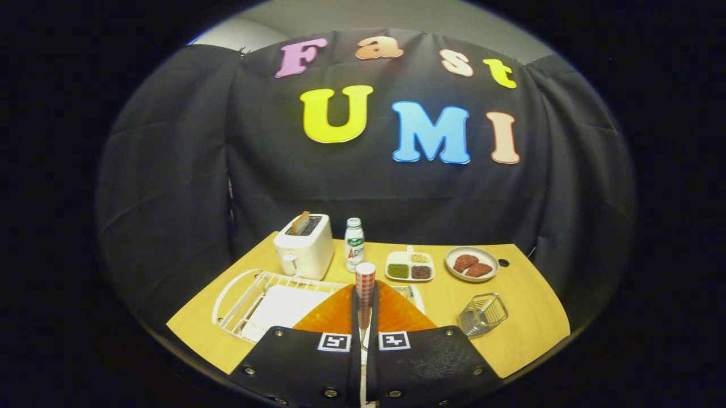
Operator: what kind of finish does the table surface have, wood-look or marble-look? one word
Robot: wood-look
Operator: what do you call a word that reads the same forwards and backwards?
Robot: a palindrome
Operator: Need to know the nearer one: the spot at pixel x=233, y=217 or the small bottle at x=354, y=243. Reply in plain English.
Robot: Checking the spot at pixel x=233, y=217 against the small bottle at x=354, y=243, the one with less depth is the small bottle at x=354, y=243.
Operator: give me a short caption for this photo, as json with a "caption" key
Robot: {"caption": "a gripper over a wooden table with a toaster, a bottle and food dishes, in front of a black curtain with colourful letters"}
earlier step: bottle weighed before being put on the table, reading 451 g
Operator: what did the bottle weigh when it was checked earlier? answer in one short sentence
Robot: the bottle weighed 451 g.
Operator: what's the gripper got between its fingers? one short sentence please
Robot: it seems to be holding an upright object with a red and white patterned top.
